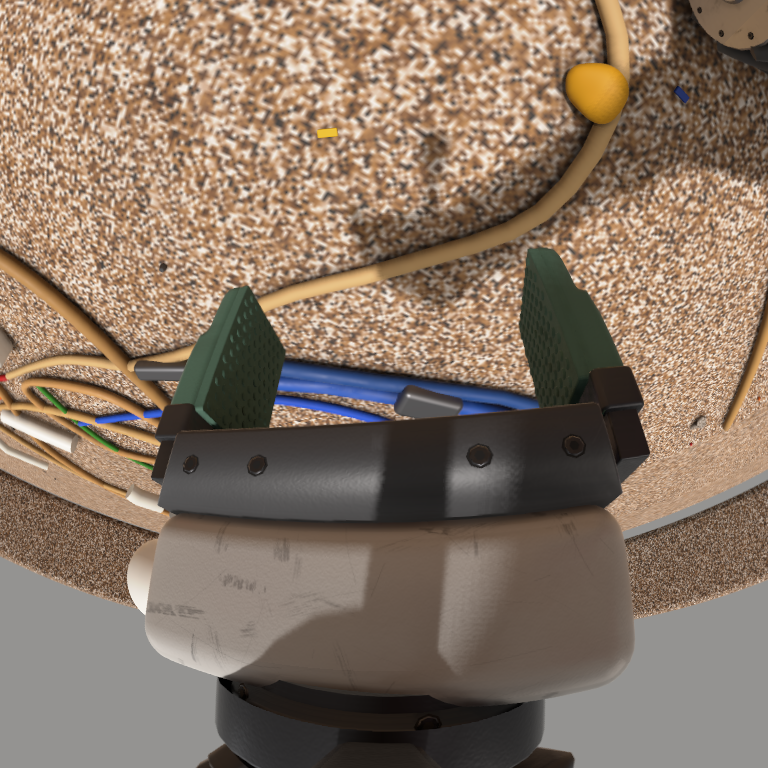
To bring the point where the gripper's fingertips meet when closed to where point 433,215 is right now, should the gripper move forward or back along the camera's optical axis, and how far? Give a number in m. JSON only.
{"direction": "forward", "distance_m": 0.169}

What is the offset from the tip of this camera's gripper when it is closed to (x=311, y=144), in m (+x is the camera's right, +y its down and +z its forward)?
(-0.060, -0.161, 0.115)

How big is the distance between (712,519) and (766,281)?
1.967 meters

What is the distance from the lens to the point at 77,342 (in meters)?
0.435

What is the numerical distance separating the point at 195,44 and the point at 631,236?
1.383 ft

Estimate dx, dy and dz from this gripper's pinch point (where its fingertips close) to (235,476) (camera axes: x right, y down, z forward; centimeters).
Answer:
(-3.3, 4.8, -5.9)

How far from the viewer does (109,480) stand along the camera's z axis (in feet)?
3.458

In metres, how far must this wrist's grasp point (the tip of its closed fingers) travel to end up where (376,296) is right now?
0.258

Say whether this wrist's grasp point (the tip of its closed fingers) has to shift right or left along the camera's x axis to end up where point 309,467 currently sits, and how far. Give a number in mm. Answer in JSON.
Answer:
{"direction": "left", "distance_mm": 16}

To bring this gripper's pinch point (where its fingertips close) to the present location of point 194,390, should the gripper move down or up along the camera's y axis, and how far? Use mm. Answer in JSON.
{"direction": "down", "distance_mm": 31}

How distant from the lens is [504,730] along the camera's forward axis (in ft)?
0.115

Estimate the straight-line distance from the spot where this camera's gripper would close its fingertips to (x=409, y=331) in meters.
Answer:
0.296

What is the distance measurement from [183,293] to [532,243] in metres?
0.379

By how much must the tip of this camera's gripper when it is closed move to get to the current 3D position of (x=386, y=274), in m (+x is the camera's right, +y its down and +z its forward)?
(0.000, -0.074, 0.205)

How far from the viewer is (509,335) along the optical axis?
0.420 meters

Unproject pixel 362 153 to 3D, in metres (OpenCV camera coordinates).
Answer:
(-0.017, -0.183, 0.250)

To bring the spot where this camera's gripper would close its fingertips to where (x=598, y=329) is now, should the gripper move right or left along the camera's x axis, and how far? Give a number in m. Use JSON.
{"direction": "right", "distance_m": 0.052}

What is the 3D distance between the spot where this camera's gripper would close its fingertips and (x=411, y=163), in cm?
19.7

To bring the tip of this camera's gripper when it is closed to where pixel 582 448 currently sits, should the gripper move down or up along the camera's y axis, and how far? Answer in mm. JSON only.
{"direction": "down", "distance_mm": 40}

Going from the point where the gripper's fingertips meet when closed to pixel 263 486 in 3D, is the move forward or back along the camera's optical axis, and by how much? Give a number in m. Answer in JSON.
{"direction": "back", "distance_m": 0.062}
